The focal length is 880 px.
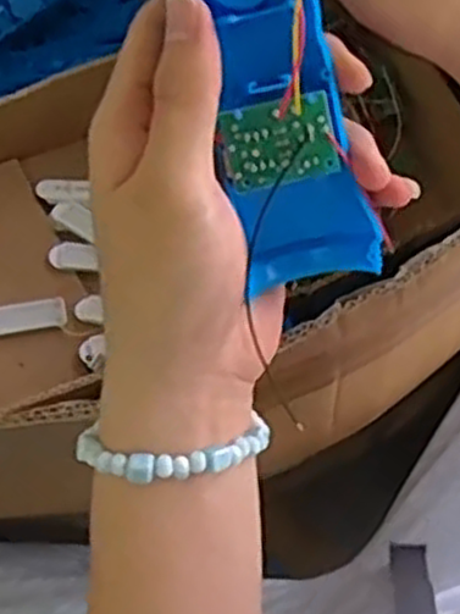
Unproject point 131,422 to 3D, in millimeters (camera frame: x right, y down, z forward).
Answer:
(-32, 38, 291)

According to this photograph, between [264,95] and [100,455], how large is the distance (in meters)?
0.128

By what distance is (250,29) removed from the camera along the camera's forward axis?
28.2 centimetres

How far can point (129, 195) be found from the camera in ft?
0.898

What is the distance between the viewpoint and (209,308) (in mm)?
272

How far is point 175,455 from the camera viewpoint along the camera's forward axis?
293 millimetres

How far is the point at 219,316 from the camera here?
277 millimetres

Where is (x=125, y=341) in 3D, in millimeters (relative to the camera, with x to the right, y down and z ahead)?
(-32, 11, 282)

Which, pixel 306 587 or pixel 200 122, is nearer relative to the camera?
pixel 200 122

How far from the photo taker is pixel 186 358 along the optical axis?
0.278m

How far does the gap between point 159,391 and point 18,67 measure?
23.50 inches

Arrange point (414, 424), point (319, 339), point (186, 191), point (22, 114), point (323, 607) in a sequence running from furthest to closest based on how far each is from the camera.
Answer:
point (414, 424) → point (22, 114) → point (323, 607) → point (319, 339) → point (186, 191)

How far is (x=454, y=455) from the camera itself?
0.625 meters

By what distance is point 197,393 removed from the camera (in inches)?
11.50

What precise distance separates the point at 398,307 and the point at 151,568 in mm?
196

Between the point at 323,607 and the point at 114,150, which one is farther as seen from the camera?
the point at 323,607

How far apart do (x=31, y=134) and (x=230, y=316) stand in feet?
1.432

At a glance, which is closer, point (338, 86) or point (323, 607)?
point (338, 86)

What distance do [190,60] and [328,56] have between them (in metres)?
0.046

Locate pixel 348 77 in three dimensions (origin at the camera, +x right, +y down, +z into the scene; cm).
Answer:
(3.8, -7.3, 28.2)

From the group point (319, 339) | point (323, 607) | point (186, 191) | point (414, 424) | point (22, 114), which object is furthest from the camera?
point (414, 424)

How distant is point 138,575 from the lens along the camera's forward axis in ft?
1.005

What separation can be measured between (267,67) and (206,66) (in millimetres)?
26
